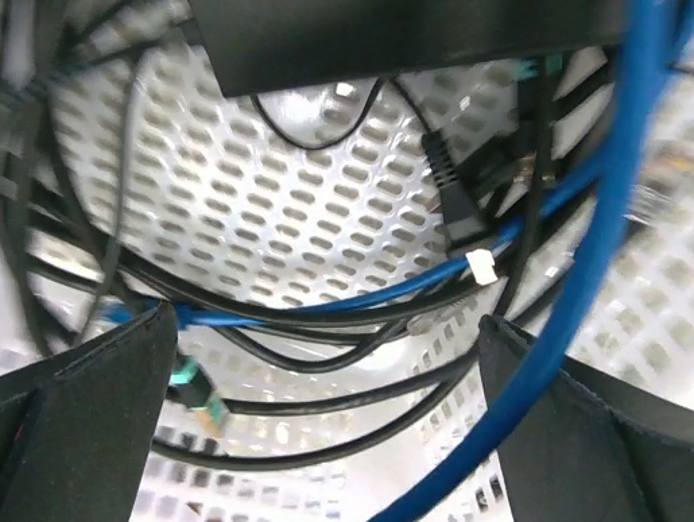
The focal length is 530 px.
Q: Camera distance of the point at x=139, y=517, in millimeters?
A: 214 mm
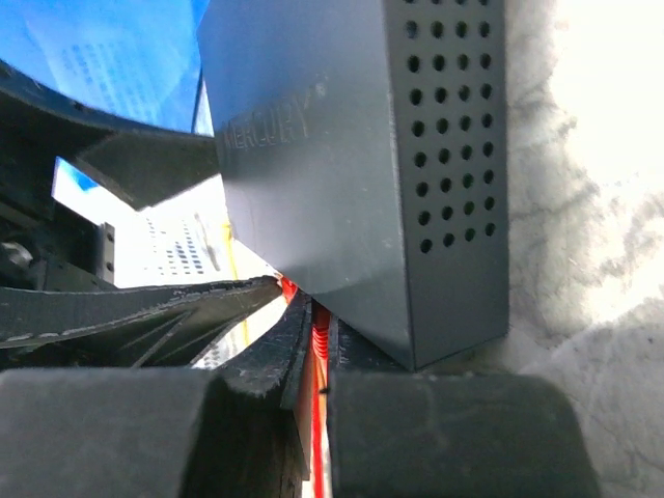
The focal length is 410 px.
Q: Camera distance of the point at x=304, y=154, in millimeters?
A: 97 mm
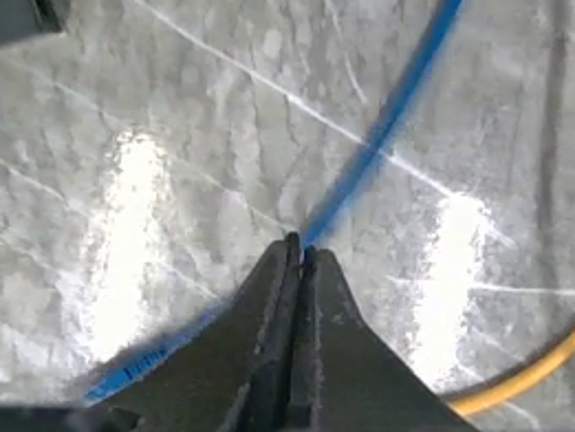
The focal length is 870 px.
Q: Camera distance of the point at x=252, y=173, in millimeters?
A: 311 mm
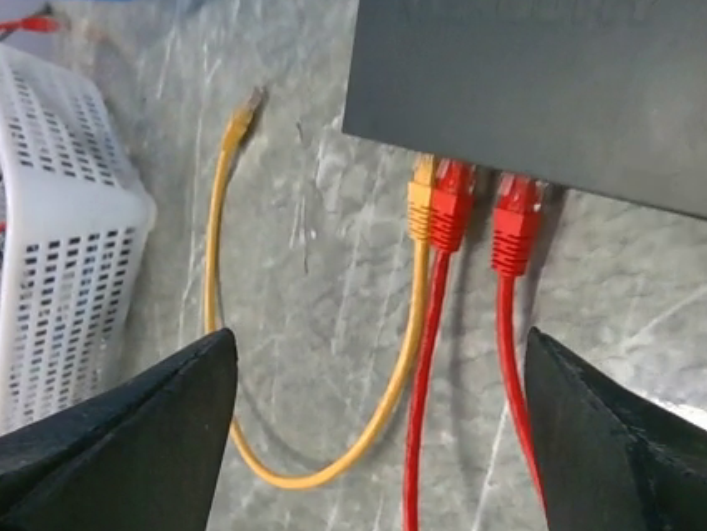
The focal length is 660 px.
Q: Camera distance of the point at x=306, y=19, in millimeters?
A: 327 mm
